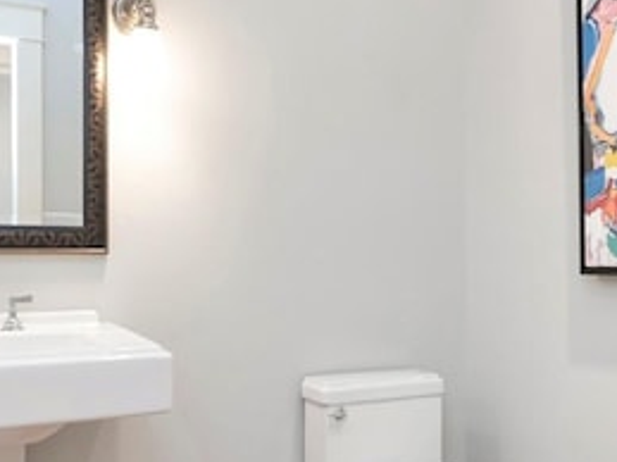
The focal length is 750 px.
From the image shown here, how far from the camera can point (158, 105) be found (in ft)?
6.70

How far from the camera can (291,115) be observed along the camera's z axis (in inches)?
87.8

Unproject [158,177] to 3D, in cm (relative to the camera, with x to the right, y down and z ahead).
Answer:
(-41, -14, 204)

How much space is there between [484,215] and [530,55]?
508mm

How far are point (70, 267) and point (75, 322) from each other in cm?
15

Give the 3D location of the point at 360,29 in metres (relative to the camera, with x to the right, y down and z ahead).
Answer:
(0.16, -0.62, 2.35)

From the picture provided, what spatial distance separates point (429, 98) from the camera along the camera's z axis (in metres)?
2.47

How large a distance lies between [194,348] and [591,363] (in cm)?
109

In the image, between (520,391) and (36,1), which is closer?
(36,1)

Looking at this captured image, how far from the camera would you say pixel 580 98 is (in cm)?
207

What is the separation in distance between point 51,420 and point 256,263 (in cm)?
90

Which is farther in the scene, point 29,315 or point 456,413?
point 456,413

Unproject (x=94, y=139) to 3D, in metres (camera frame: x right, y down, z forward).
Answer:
(-0.56, -0.24, 1.94)

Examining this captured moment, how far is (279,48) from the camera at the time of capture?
2.22 meters

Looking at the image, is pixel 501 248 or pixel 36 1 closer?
pixel 36 1

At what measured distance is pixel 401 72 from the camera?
95.4 inches

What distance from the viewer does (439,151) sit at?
2484 mm

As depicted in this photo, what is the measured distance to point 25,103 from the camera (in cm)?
190

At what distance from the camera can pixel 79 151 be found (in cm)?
194

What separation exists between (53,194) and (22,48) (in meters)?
0.37

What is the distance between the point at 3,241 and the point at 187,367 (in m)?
0.59
